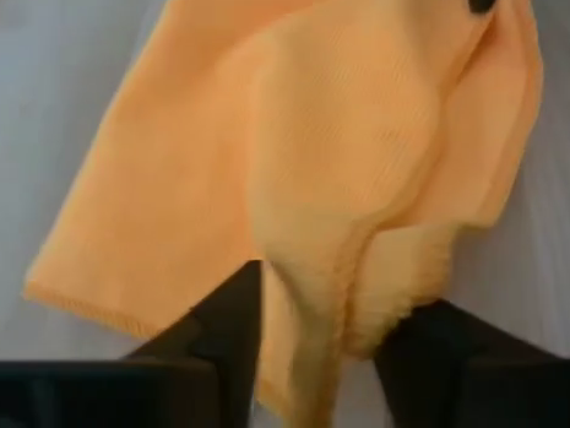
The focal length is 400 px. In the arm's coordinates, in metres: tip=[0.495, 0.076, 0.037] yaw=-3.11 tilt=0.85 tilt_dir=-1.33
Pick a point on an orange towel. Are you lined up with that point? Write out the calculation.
Orange towel: at (318, 298)
Where the gripper would land if lowered vertically: (313, 279)
Offset right in the image ≈ 0.003 m
Offset up in the image ≈ -0.009 m
Image right, in the arm's axes = (cos(yaw), sin(yaw)) = (cos(-3.11), sin(-3.11)) = (-1.000, -0.032)
Image up, in the arm's axes = (-sin(yaw), cos(yaw)) = (0.032, -1.000)
Move = offset right × image right + offset up × image up = 0.003 × (-1.000, -0.032) + (-0.009) × (0.032, -1.000) = (-0.003, 0.009) m
Target = tip + move = (0.495, 0.076) + (-0.003, 0.009) = (0.492, 0.085) m
Distance to move = √((-0.003)² + 0.009²) = 0.009 m
Lined up (within 0.02 m)? 0.009 < 0.02, so yes
